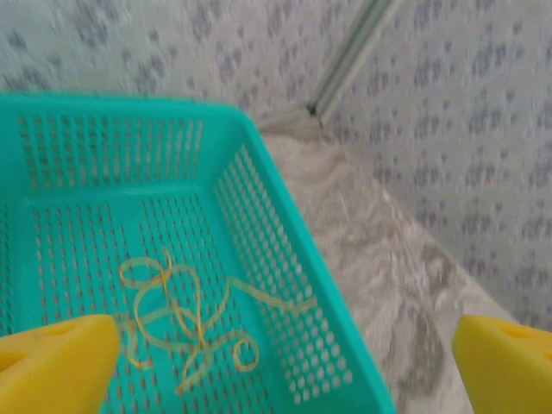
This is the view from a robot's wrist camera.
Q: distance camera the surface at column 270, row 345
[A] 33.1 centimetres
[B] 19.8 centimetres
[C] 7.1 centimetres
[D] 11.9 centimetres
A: A
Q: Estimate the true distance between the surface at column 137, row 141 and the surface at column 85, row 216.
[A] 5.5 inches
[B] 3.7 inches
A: B
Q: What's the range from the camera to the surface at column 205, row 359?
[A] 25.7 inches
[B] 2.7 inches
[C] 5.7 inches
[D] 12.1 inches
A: D
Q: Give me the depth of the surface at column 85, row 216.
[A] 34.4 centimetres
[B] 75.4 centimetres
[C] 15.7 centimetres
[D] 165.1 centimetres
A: A
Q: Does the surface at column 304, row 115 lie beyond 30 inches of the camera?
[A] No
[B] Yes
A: A
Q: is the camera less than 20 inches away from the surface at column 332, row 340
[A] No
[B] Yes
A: B
